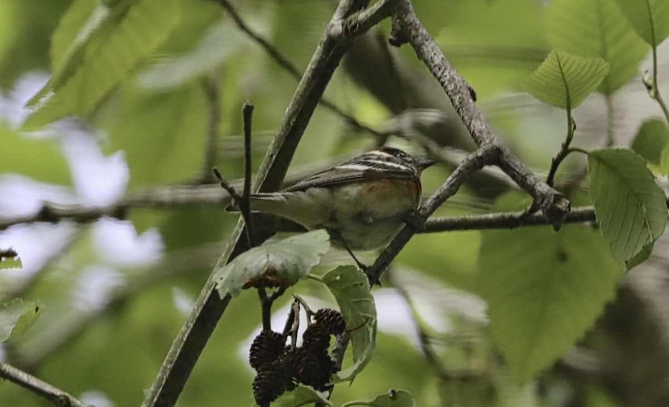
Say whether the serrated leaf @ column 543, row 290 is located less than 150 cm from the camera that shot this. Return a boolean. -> True
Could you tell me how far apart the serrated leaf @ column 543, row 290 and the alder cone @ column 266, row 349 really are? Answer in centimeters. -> 24.2 cm.
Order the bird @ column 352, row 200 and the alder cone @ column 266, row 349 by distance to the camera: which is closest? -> The alder cone.
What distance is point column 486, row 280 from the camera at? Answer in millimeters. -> 649 mm.
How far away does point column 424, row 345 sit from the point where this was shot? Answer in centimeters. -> 80.7 cm.
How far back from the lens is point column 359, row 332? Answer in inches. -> 18.7 in.
